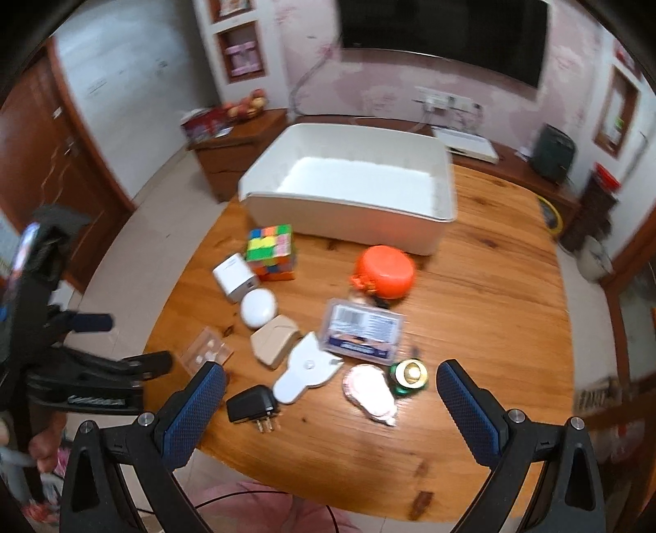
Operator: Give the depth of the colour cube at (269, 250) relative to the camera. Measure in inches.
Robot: 12.2
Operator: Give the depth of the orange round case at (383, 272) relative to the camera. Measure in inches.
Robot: 11.2
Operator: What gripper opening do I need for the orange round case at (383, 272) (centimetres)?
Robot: 7.2
